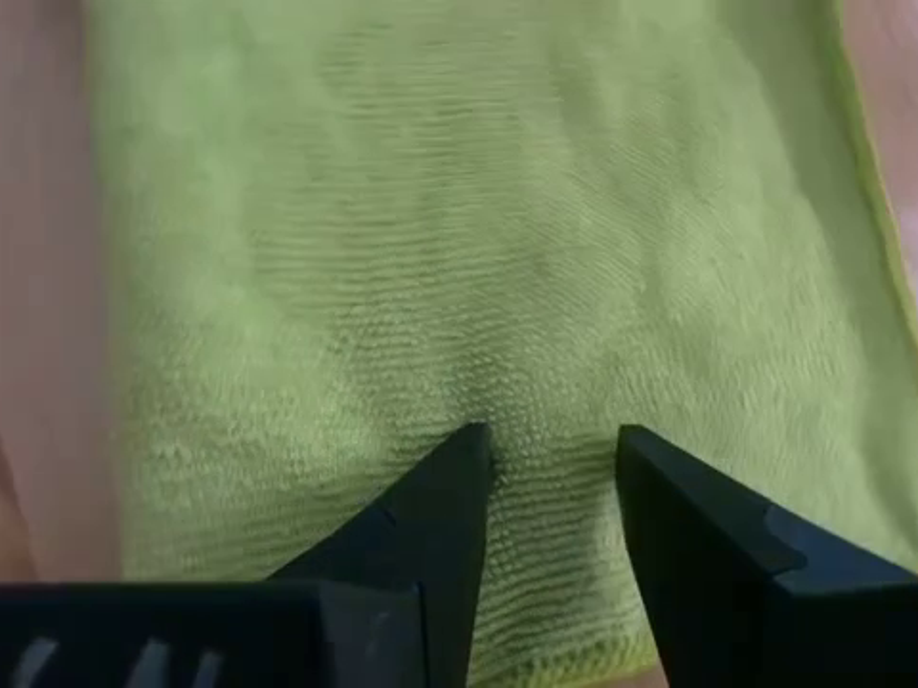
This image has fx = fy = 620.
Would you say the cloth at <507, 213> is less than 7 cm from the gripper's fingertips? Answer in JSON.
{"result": true}
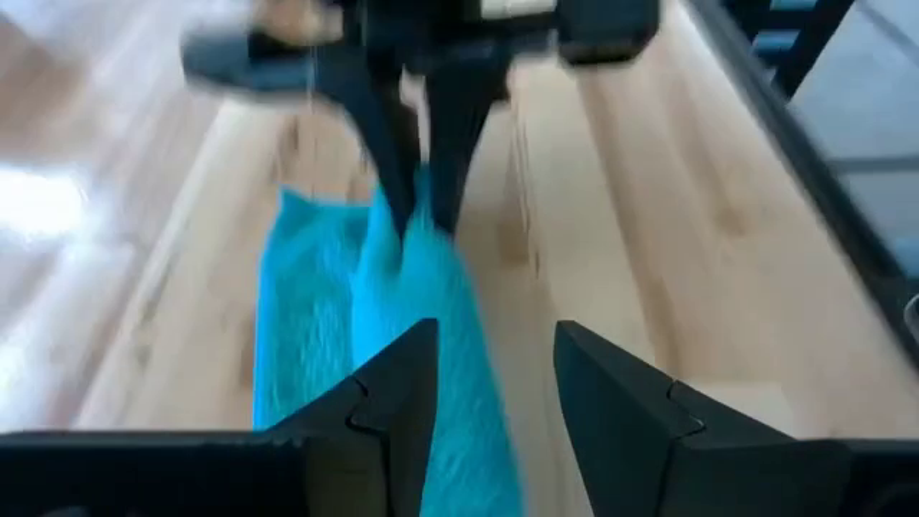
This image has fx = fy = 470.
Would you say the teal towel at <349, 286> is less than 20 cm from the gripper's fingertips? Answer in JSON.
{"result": true}
